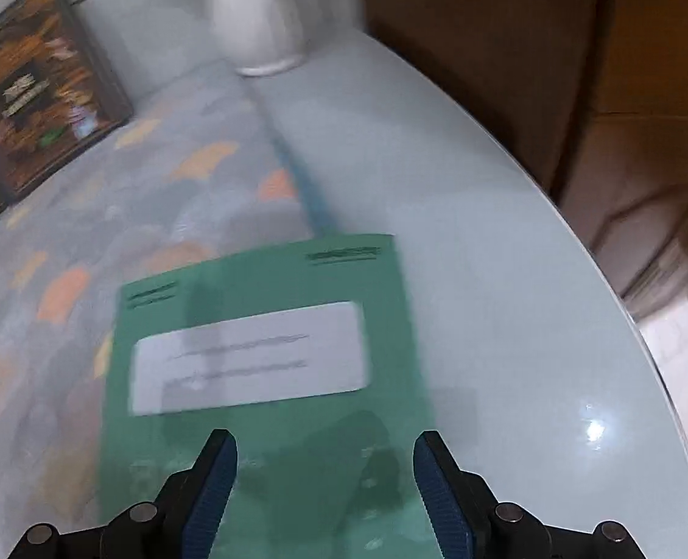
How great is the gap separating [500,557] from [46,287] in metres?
0.336

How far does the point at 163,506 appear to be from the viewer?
0.068 metres

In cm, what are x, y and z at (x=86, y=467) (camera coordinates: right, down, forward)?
(-14.6, 10.0, 15.6)

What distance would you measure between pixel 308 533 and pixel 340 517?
15mm

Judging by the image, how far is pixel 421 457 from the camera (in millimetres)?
100

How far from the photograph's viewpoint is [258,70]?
0.329 m

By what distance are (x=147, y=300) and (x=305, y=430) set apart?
0.126 metres

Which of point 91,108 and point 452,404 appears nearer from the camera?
point 452,404

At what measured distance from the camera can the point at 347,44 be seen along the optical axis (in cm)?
36.6

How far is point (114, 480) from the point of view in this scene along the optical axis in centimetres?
14.9

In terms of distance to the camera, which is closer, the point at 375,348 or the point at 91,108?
the point at 375,348

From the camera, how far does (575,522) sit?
0.121m

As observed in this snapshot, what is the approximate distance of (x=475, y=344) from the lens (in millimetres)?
171

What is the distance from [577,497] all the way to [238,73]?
439mm

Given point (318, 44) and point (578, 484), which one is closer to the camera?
point (578, 484)

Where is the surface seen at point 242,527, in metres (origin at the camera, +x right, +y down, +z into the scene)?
(-0.044, 0.106, 0.133)

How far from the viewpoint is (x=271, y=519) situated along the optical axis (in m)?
0.135

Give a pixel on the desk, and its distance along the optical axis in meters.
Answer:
[592,432], 0.142 meters
